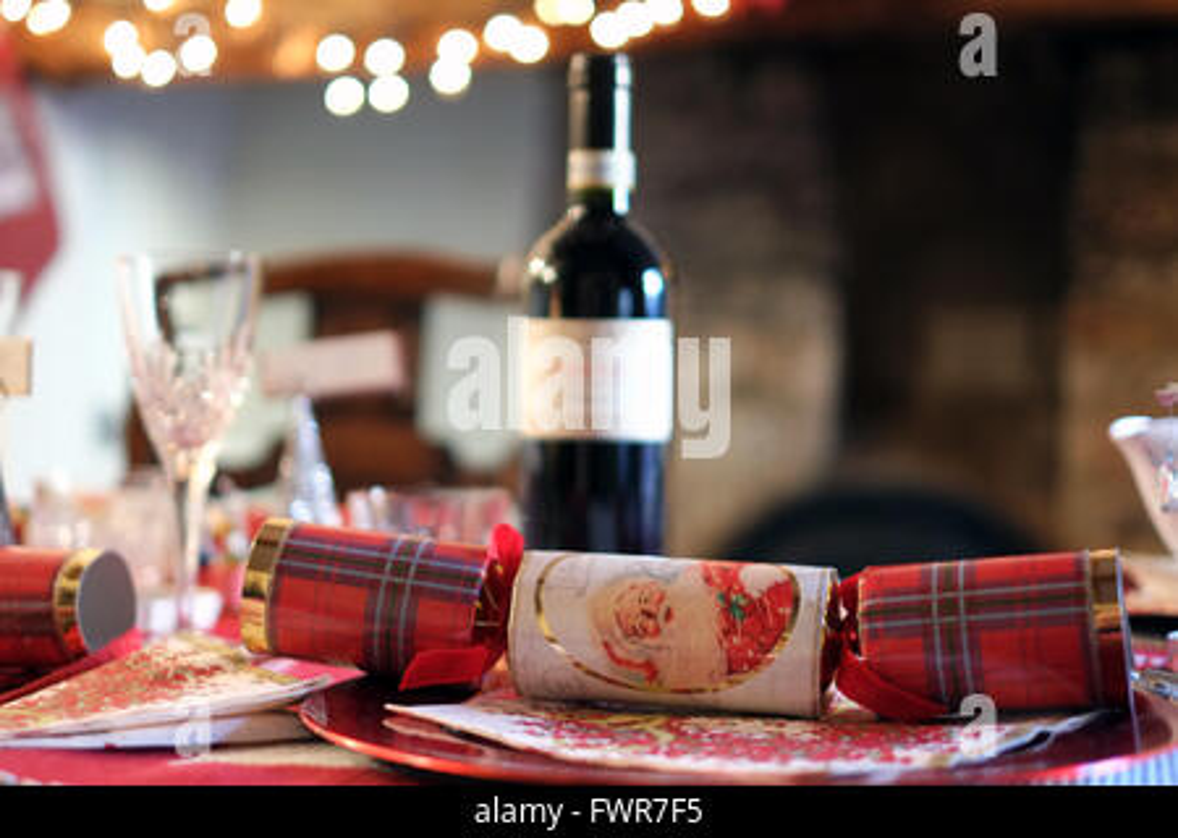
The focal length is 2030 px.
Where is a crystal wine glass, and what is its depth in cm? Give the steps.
Position in the image: (189, 373)
Edges: (187, 629), (189, 255)
Size in pixels = √((189 - 187)² + (629 - 255)²) = 374 px
Actual size ≈ 18.6 cm
Distance = focal length · actual size / size in pixels = 2030 · 18.6 / 374 = 101.0 cm
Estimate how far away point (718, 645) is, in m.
0.78
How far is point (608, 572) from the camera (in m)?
0.80
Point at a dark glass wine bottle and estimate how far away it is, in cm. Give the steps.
Position in the image: (595, 312)
Edges: (595, 548), (600, 56)
Size in pixels = √((600 - 595)² + (548 - 56)²) = 492 px
Actual size ≈ 25.0 cm
Distance = focal length · actual size / size in pixels = 2030 · 25.0 / 492 = 103.2 cm
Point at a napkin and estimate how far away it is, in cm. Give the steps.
Position in the image: (731, 739)
Edges: (386, 724), (1092, 718)
Size in pixels = √((1092 - 386)² + (724 - 718)²) = 706 px
Actual size ≈ 25.6 cm
Distance = focal length · actual size / size in pixels = 2030 · 25.6 / 706 = 73.6 cm
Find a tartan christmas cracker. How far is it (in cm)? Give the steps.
Position in the image: (697, 624)
Edges: (249, 601), (1129, 648)
Size in pixels = √((1129 - 249)² + (648 - 601)²) = 881 px
Actual size ≈ 34.2 cm
Distance = focal length · actual size / size in pixels = 2030 · 34.2 / 881 = 78.8 cm
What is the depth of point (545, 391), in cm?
101.4
